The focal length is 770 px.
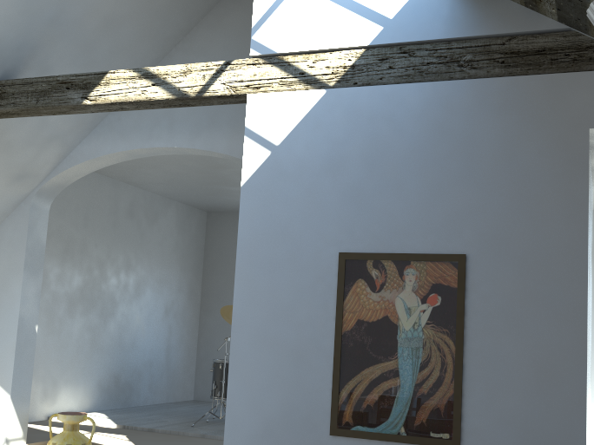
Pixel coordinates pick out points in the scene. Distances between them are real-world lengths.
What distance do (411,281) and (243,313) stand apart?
1.05m

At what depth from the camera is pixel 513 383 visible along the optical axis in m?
4.04

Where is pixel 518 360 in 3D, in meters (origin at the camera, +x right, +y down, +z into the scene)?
(1.17, 0.73, 4.04)

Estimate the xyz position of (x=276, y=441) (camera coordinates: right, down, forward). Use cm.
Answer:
(-12, 128, 447)

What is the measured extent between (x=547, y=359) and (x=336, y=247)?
1324 millimetres

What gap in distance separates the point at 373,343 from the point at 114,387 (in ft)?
21.0

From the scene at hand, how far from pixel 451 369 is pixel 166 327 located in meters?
7.49

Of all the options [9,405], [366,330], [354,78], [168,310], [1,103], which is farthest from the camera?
[168,310]

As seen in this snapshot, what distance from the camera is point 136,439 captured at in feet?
25.0

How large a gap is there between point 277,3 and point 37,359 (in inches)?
214

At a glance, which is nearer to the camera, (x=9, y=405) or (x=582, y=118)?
(x=582, y=118)

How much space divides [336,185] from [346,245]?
37 cm

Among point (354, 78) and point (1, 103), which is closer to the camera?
point (354, 78)

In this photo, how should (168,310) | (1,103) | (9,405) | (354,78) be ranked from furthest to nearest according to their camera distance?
1. (168,310)
2. (9,405)
3. (1,103)
4. (354,78)

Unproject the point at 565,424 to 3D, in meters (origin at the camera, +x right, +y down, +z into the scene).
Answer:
(1.38, 1.04, 3.91)

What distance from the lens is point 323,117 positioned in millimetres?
4681

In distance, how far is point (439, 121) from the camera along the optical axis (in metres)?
4.41

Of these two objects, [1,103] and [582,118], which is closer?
[582,118]

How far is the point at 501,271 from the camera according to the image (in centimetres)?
415

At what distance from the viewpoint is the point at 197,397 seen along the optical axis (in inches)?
465

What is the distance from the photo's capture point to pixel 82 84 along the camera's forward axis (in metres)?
5.42

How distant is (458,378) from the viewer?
4.13m

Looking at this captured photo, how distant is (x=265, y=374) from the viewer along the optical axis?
4560 millimetres
